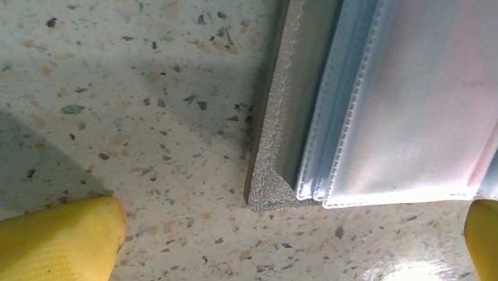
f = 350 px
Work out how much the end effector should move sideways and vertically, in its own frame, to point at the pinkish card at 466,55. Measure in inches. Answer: 1.8 in to the right / 1.5 in up.
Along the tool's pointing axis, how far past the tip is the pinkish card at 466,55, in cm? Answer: 1.9 cm.
